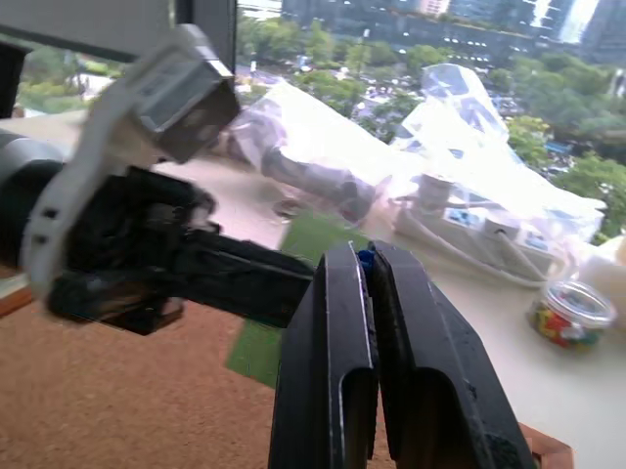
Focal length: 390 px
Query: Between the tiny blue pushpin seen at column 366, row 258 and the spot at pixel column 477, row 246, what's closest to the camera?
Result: The tiny blue pushpin seen at column 366, row 258
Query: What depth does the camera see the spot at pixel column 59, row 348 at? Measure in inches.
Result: About 10.3 inches
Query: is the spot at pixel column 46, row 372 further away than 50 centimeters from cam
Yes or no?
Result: No
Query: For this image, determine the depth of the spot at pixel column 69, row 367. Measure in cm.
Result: About 24.9 centimeters
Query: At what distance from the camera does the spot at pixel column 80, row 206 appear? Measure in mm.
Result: About 135 millimeters
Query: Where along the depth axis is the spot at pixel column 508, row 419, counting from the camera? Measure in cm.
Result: About 5.5 centimeters
